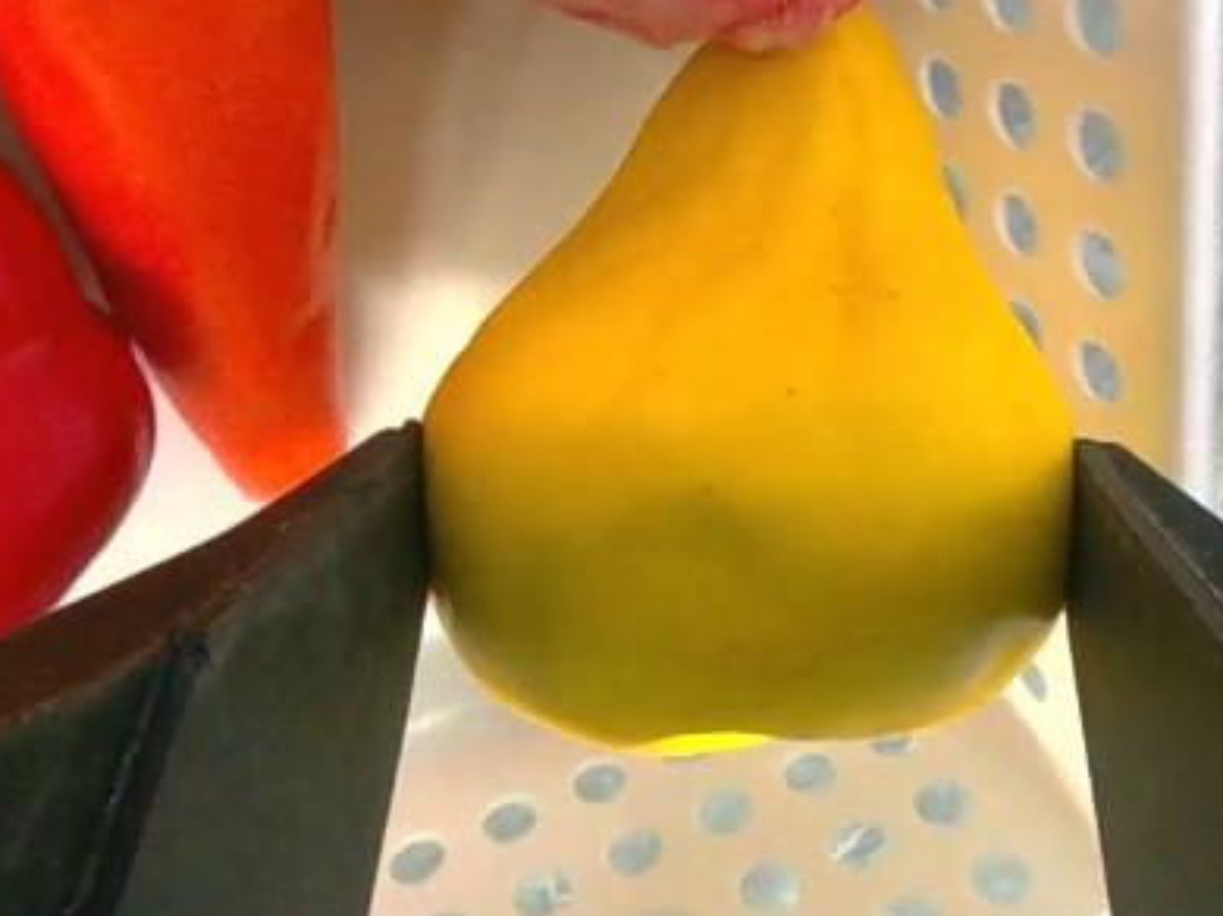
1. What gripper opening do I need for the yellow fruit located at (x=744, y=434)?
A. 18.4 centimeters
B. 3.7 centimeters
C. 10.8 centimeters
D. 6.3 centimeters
D
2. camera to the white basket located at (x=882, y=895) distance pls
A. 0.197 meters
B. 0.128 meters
A
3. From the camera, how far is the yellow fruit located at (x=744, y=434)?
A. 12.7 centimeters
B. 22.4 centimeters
A
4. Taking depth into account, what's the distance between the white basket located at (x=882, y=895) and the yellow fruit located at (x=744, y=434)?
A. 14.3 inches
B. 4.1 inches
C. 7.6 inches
B
